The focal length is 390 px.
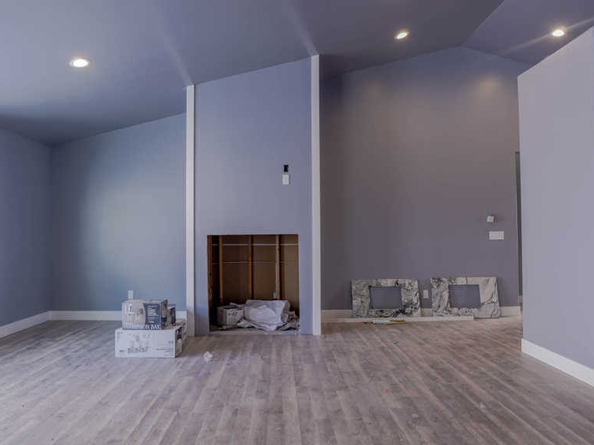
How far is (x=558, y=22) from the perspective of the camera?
15.7 ft

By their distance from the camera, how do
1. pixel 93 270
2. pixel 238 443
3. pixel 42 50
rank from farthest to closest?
pixel 93 270, pixel 42 50, pixel 238 443

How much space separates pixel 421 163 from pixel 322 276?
6.90 feet

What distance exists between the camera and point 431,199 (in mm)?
5523

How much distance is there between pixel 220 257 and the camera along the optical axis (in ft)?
17.5

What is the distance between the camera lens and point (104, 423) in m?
2.39

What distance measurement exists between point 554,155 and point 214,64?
3.36m

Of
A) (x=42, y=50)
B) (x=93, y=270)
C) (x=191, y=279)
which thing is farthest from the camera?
(x=93, y=270)

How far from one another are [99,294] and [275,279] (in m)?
2.44

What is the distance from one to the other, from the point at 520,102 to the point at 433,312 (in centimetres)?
287

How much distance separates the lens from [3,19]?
2.64 m

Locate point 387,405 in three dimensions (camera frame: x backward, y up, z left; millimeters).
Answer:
(-2648, -1222, -600)

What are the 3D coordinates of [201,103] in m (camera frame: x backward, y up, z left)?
(-4.67, 1.42, 1.14)

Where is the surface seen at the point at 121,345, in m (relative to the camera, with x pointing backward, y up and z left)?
(-3.74, -1.18, 1.68)

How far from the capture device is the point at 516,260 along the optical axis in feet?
18.3

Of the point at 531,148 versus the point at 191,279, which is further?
the point at 191,279

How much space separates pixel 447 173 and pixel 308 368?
353 cm

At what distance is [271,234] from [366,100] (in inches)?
91.4

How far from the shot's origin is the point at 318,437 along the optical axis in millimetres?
2218

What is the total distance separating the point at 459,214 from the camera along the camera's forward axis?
5545 mm

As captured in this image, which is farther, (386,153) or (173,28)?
(386,153)

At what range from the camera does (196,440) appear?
2.19m

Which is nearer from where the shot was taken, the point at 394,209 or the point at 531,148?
the point at 531,148
